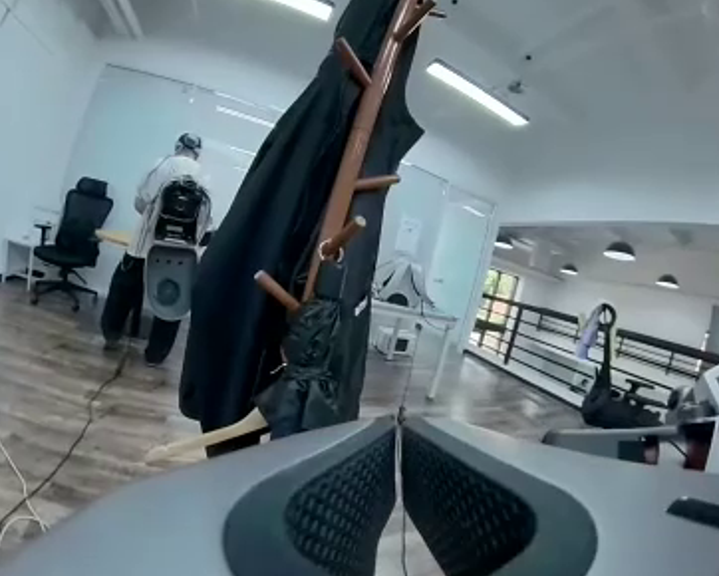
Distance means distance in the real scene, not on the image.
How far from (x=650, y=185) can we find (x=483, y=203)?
2382mm

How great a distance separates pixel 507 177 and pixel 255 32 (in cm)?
419.4

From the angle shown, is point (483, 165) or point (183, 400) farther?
point (483, 165)

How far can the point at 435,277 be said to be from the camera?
4202mm

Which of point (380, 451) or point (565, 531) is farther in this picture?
point (380, 451)

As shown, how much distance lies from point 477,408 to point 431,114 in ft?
12.493

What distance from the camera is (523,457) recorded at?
7.0cm

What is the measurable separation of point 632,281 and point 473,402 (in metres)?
3.190

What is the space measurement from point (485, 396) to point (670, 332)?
2849 mm

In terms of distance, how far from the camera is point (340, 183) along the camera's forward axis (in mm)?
457

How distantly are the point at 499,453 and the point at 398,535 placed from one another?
1375 mm

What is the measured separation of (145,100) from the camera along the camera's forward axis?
2.681m

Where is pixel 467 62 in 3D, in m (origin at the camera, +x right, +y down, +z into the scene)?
(1.244, -2.755, 2.955)

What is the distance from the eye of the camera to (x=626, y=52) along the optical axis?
1.843 m

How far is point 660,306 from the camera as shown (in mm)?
2916

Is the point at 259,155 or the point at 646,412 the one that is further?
the point at 646,412

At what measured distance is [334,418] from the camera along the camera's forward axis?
1.378ft

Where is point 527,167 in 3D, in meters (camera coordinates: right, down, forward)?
(2.586, -1.895, 4.033)

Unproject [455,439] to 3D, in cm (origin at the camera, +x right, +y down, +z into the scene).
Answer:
(2.9, 4.8, 8.4)

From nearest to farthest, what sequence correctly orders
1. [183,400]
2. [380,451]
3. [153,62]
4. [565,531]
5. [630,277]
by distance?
[565,531] → [380,451] → [183,400] → [153,62] → [630,277]

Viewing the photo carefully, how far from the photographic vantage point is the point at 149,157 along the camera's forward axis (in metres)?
2.814

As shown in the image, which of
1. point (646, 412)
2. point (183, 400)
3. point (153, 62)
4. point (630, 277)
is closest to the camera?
point (183, 400)

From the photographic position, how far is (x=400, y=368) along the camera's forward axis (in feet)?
10.480
